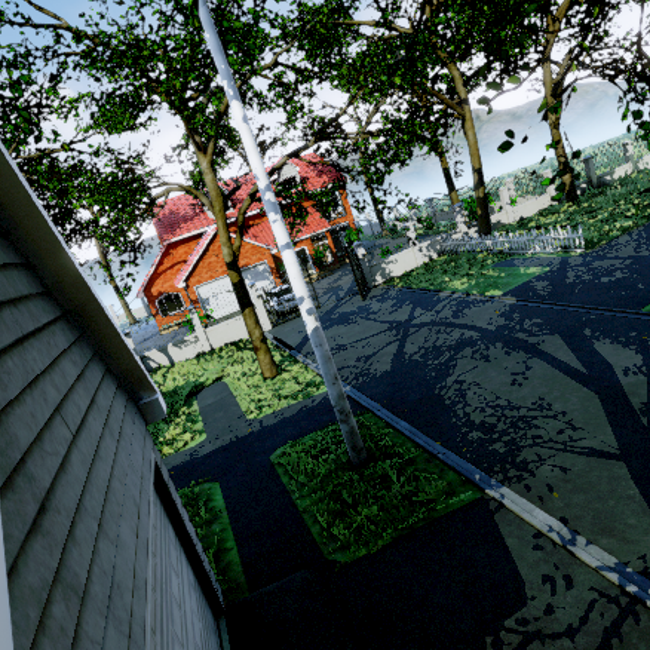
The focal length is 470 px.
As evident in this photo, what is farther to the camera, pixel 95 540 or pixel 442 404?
pixel 442 404

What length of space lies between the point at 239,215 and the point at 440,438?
32.2 feet

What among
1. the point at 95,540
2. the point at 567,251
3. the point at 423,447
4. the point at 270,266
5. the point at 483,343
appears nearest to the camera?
the point at 95,540

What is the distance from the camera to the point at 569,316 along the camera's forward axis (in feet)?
44.9

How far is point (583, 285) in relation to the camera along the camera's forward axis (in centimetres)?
1548

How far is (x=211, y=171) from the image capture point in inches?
610

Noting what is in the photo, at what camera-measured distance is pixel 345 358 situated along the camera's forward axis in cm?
1647

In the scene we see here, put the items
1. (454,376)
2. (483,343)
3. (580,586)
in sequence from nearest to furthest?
(580,586)
(454,376)
(483,343)

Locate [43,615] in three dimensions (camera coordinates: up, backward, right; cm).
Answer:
(-121, -194, -118)

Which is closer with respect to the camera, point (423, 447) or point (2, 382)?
point (2, 382)

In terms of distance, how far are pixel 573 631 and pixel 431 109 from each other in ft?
43.9

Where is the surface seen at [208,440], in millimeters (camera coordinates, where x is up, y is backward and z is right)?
(-3220, -13183, -3276)

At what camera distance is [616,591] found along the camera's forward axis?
5.62m

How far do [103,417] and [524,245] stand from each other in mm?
21106

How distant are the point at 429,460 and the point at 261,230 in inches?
1191

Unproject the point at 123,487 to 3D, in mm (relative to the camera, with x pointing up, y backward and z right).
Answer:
(-1364, -3925, -1691)

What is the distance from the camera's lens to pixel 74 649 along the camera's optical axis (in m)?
2.08

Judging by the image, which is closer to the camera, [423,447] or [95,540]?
[95,540]

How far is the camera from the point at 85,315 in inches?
183

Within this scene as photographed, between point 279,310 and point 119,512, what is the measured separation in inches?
906

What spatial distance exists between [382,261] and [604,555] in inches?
847

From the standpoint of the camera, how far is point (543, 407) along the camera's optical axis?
9.69 m

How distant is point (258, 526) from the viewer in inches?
342
